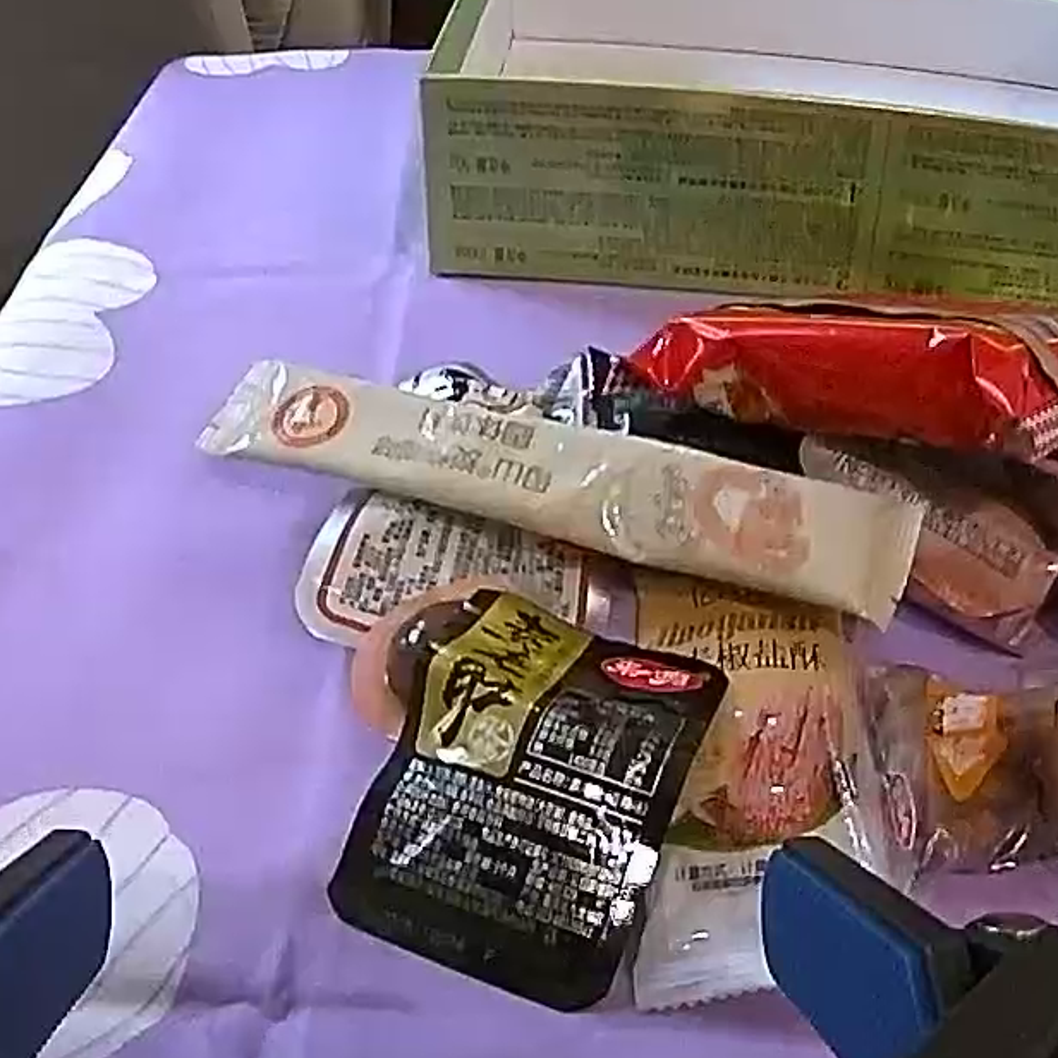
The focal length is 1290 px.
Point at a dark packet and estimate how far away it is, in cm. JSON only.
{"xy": [507, 833], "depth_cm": 23.4}
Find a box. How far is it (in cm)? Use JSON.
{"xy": [660, 97], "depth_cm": 34.6}
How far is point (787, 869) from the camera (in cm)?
13.6
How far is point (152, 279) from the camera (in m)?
0.41
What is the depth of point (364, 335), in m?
0.38
